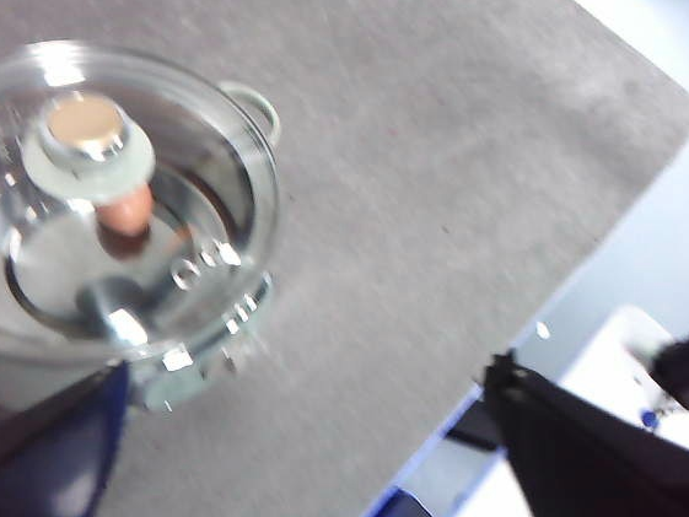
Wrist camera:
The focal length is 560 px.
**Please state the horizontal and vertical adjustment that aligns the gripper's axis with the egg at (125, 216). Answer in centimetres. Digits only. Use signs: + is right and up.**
-11.9, -2.7

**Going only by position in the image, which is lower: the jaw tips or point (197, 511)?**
point (197, 511)

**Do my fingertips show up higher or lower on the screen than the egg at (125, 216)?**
lower

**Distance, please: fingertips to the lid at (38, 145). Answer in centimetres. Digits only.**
24.5

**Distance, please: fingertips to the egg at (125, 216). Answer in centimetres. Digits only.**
26.7

